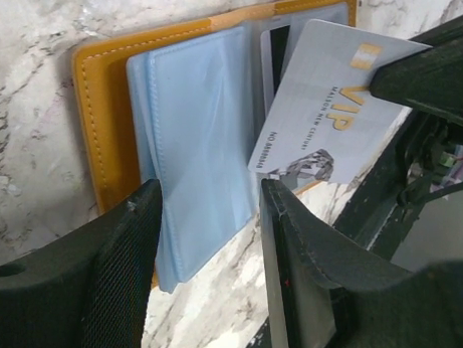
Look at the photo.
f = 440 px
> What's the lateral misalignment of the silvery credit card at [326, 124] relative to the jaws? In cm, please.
right by 4.9
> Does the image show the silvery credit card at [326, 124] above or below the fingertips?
above
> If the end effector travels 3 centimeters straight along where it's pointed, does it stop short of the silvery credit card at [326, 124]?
yep
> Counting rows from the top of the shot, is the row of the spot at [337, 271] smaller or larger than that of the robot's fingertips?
larger
